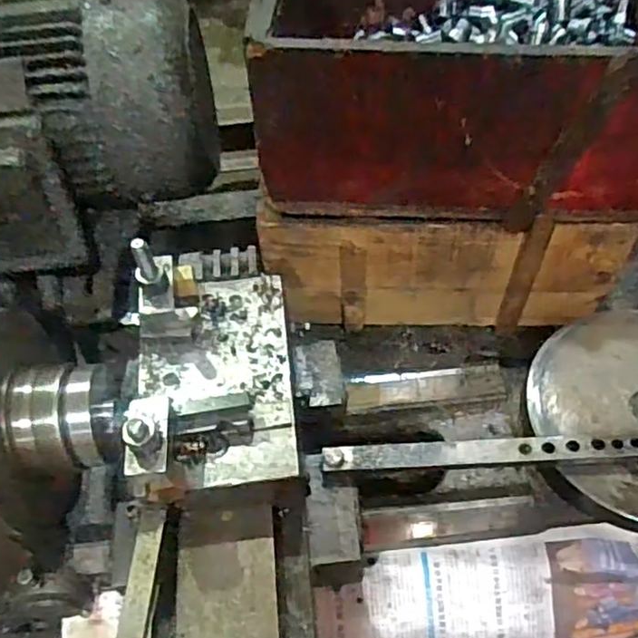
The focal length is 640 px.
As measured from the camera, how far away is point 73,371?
42.7cm

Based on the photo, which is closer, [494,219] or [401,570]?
[401,570]

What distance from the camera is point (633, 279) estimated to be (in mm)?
778

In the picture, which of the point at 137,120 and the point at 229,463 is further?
the point at 137,120

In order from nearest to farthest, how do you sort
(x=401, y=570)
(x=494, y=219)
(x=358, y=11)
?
(x=401, y=570), (x=494, y=219), (x=358, y=11)

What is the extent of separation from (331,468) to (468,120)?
0.951 ft

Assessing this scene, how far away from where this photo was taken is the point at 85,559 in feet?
1.56

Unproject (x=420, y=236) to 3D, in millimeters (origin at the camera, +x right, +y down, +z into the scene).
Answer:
(95, -75, 614)

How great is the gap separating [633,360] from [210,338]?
34.4cm

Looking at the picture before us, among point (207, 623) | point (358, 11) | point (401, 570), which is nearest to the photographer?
point (207, 623)

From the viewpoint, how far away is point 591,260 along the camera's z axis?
627 mm

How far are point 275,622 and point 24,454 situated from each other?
195mm

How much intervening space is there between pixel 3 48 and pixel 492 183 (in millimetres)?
439

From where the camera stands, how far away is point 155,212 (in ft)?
2.88

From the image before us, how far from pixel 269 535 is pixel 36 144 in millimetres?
384

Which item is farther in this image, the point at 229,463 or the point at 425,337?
the point at 425,337

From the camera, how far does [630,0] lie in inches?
24.27

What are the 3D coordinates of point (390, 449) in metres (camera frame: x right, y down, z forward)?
(0.054, 0.100, 0.476)

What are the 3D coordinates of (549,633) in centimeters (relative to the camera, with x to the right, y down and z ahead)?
(20.0, 27.2, 52.0)

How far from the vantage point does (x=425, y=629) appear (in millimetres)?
520

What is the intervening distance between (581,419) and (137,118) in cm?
46.5

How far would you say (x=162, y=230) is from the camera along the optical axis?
2.912ft

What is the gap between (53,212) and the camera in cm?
59.7
